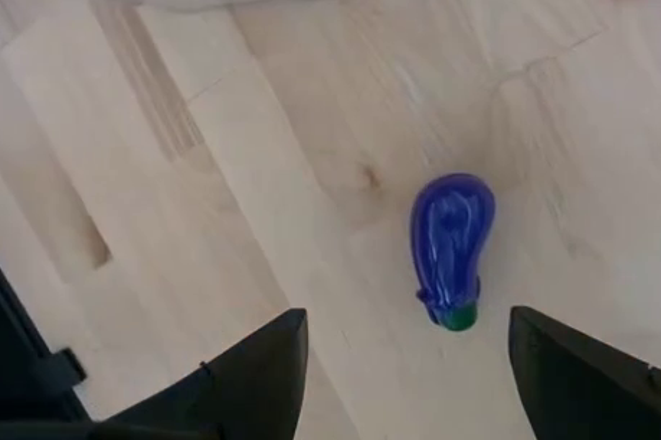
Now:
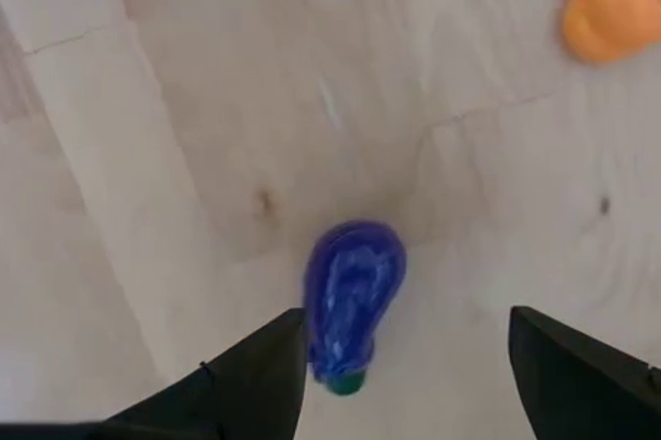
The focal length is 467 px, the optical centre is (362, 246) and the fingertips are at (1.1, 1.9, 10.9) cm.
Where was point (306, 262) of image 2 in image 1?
[409, 220]
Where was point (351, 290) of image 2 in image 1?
[449, 233]
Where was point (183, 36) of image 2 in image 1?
[292, 60]
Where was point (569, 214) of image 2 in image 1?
[648, 135]
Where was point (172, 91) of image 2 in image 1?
[288, 103]
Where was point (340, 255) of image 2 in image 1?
[434, 205]
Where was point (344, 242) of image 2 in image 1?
[436, 193]
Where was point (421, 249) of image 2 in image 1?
[511, 192]
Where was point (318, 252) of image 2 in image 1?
[416, 208]
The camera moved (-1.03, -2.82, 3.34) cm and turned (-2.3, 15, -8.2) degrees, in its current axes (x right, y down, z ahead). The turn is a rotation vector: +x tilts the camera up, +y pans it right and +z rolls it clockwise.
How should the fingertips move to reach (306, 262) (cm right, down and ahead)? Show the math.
Same point in image 1: (409, 220)
Lens distortion: small
Without the rotation = (409, 220) rotated by (2.3, -15, 8.2) degrees = (291, 199)
Parallax in y = 199 - 262 = -63 px
Pixels from centre = 199 - 246 = -47 px
Depth = (focal length * move down - pixels from centre * move ahead) / parallax = (467 * (-2.82) - (-47) * 3.34) / (-63) = (-1316.94 - (-156.98)) / (-63) = -1159.96 / (-63) = 18.4 cm
Right of the camera = (x - centre x) * depth / focal length = (306 - 362) * 18.4 / 467 = -2.2 cm
Down from the camera = (y - centre y) * depth / focal length = (262 - 246) * 18.4 / 467 = 0.6 cm
Offset = (right, down, depth) - fingertips = (-2.2, 0.6, 18.4) - (1.1, 1.9, 10.9) = (-3.3, -1.3, 7.5) cm
Would the fingertips close on that exact spot? no
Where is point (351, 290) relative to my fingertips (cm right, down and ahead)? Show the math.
Same point in image 1: (449, 233)
Lens distortion: small
Without the rotation = (449, 233) rotated by (2.3, -15, 8.2) degrees = (328, 218)
Parallax in y = 218 - 290 = -72 px
Pixels from centre = 218 - 246 = -28 px
Depth = (focal length * move down - pixels from centre * move ahead) / parallax = (467 * (-2.82) - (-28) * 3.34) / (-72) = (-1316.94 - (-93.52)) / (-72) = -1223.42 / (-72) = 17.0 cm
Right of the camera = (x - centre x) * depth / focal length = (351 - 362) * 17.0 / 467 = -0.4 cm
Down from the camera = (y - centre y) * depth / focal length = (290 - 246) * 17.0 / 467 = 1.6 cm
Offset = (right, down, depth) - fingertips = (-0.4, 1.6, 17.0) - (1.1, 1.9, 10.9) = (-1.5, -0.3, 6.1) cm
Would the fingertips close on that exact spot? no
